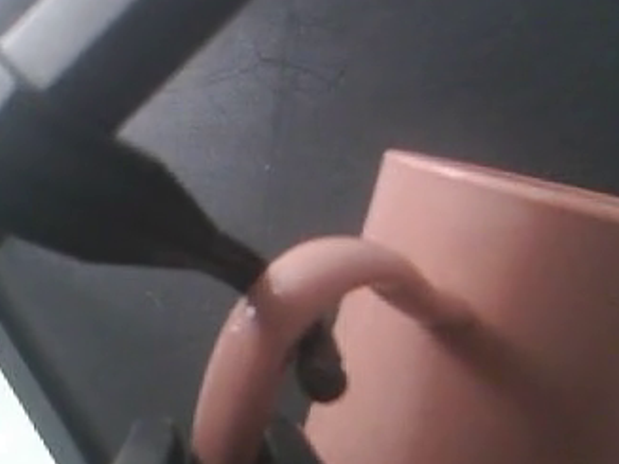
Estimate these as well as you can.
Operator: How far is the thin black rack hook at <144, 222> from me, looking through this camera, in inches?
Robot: 3.6 inches
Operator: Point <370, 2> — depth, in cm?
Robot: 26.9 centimeters
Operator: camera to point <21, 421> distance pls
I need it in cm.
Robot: 44.9 centimeters
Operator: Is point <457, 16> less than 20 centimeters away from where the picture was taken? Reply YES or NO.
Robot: NO
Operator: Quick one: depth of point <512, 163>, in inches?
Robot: 9.2 inches
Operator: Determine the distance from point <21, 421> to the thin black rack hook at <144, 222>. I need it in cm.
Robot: 39.1 centimeters
